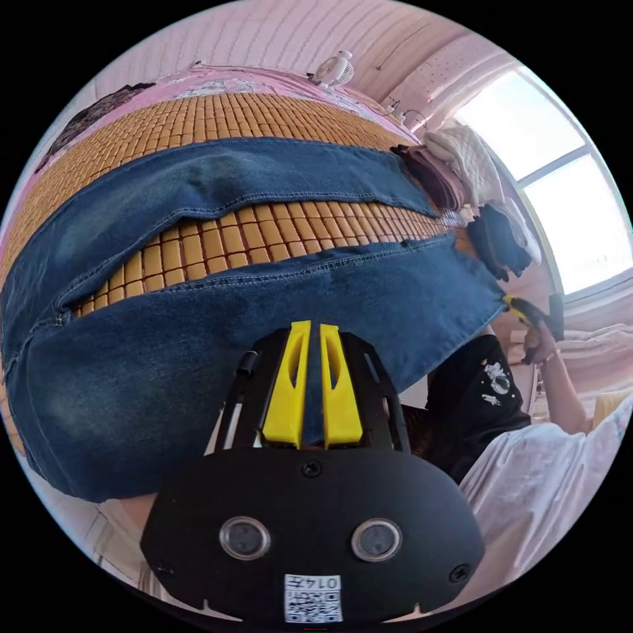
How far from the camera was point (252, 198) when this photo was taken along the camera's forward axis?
181 mm

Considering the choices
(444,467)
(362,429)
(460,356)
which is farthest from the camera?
(460,356)

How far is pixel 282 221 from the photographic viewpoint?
0.673 feet

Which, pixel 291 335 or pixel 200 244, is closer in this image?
pixel 291 335

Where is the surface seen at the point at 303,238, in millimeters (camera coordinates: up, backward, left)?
(102, -211, 18)

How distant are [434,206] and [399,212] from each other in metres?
0.24

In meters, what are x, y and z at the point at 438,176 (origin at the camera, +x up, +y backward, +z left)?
(0.416, -0.361, -0.342)

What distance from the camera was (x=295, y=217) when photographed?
215 millimetres

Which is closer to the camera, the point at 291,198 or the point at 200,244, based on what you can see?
the point at 200,244

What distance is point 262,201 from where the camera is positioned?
0.19 meters

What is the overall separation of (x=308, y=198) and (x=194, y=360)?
240 millimetres

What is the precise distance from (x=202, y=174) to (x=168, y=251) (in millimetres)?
116

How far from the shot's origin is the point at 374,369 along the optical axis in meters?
0.09

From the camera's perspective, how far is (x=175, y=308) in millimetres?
130

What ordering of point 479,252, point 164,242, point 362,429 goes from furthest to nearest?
point 479,252, point 164,242, point 362,429

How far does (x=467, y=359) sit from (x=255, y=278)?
0.38 meters

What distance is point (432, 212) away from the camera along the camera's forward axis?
38.8 centimetres

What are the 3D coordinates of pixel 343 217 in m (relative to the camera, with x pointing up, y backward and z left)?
(0.156, -0.250, -0.037)

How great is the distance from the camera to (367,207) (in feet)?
0.93

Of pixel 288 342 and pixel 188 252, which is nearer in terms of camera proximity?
pixel 288 342

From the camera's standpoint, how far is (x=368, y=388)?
7.7 cm

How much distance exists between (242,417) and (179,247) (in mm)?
182

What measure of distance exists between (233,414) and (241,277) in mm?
128
